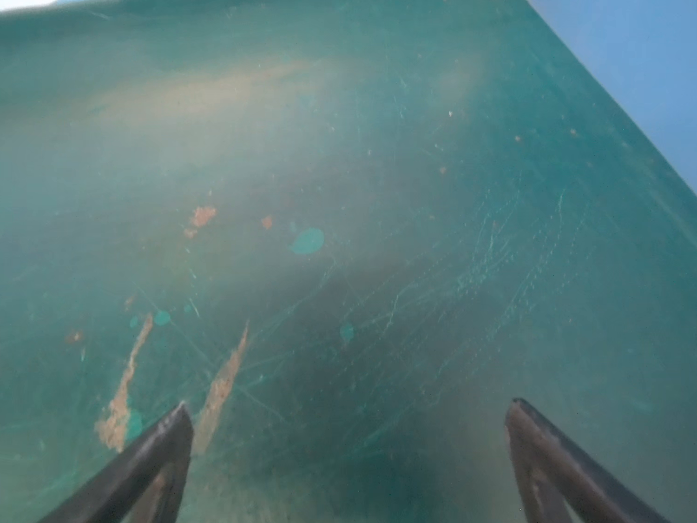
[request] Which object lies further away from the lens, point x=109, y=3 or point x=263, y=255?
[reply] point x=109, y=3
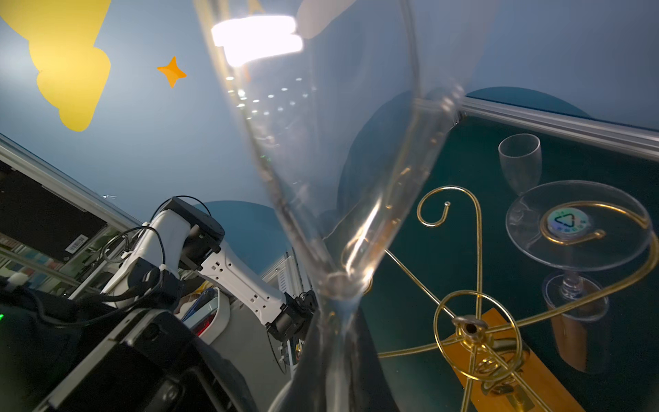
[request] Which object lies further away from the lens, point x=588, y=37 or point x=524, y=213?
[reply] point x=588, y=37
